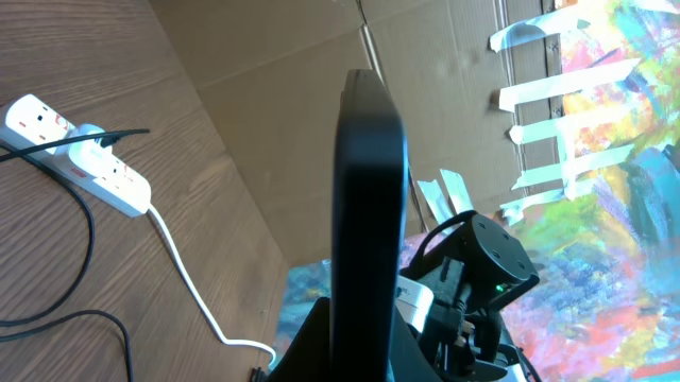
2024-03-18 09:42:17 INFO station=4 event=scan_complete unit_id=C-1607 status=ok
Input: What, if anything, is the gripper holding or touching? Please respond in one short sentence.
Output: The gripper does not visibly hold or touch any object, although the dark shape in the foreground hides part of the view.
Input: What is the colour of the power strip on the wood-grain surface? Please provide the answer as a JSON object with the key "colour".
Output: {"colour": "white"}
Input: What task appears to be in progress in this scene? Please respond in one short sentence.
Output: The task appears to involve plugging into or unplugging from a power strip, although this is not certain.
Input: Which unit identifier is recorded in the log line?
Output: C-1607
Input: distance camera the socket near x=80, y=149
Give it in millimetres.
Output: Looks like 412 mm.
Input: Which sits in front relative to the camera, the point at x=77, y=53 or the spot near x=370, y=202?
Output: The spot near x=370, y=202 is closer to the camera.
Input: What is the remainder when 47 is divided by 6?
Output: The remainder is 5.
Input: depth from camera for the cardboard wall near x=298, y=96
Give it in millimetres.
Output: Roughly 864 mm.
